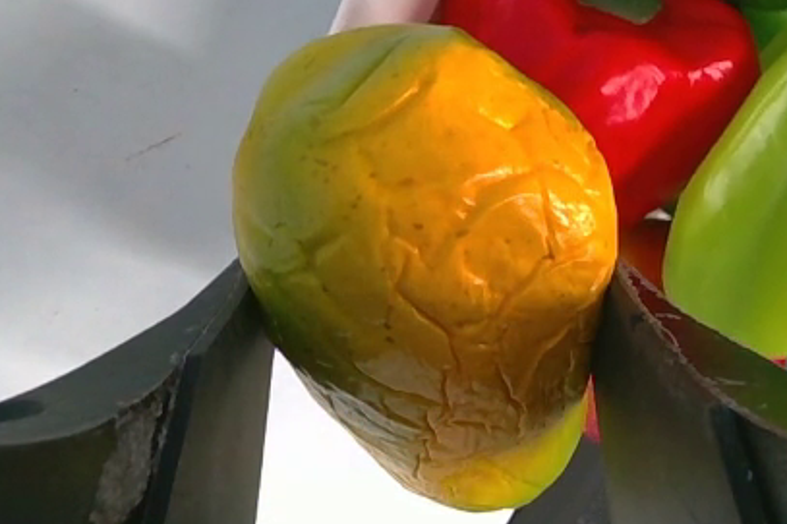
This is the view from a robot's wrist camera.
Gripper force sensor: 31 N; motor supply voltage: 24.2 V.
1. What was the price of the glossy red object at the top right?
The price of that object cannot be determined from the photo.
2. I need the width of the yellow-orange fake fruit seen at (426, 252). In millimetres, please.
58
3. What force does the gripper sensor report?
31 N.
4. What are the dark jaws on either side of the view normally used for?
They are normally used for grasping and holding objects.
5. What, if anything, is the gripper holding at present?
The gripper is holding a wrinkled yellow-orange and green object that resembles a fruit.
